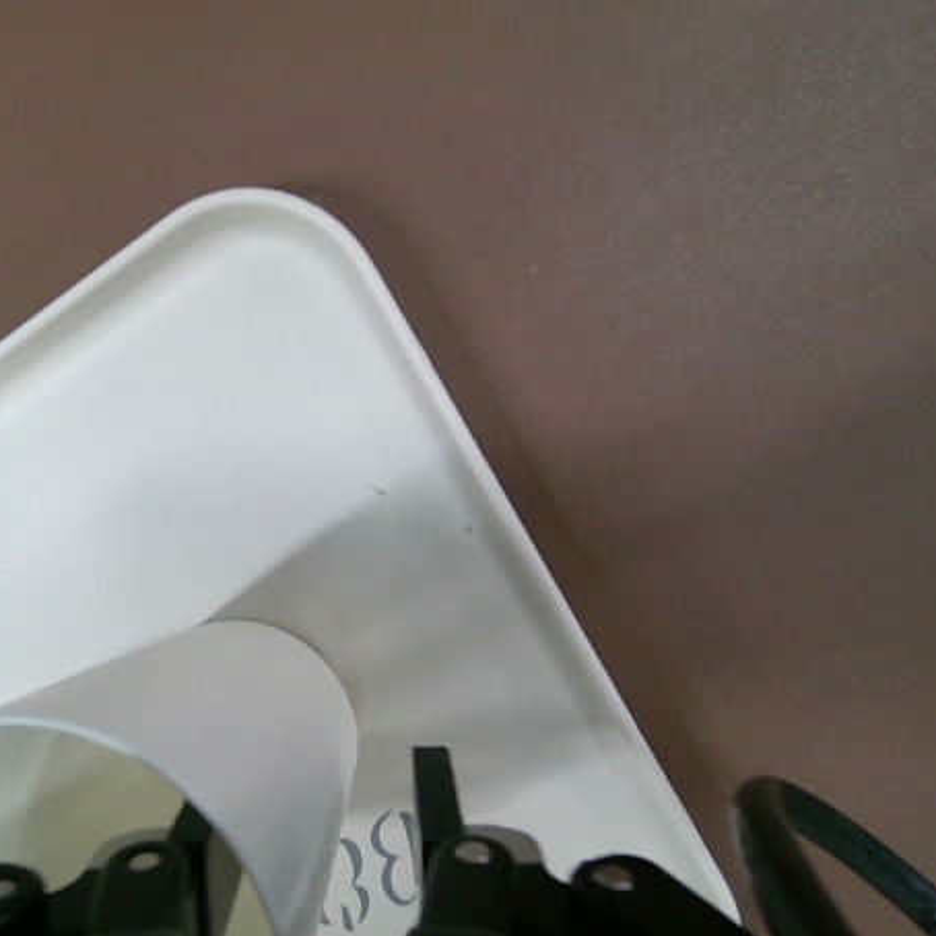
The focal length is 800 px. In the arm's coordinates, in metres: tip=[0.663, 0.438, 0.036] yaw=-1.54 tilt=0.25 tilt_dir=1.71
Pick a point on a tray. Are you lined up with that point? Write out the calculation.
Tray: pixel (219, 433)
Going straight down, the gripper lands at: (325, 788)
Error right in the image ≈ -0.035 m
Error up in the image ≈ 0.071 m
Image right, in the arm's axes = (cos(yaw), sin(yaw)) = (cos(-1.54), sin(-1.54)) = (0.031, -1.000)
Image up, in the arm's axes = (-sin(yaw), cos(yaw)) = (1.000, 0.031)
Move = error right · image right + error up · image up = -0.035 · (0.031, -1.000) + 0.071 · (1.000, 0.031) = (0.070, 0.037) m
Goal = tip + move = (0.663, 0.438) + (0.070, 0.037) = (0.733, 0.475) m
Distance to move = √(0.070² + 0.037²) = 0.079 m
Lined up (within 0.02 m)? 0.079 ≥ 0.02, so no
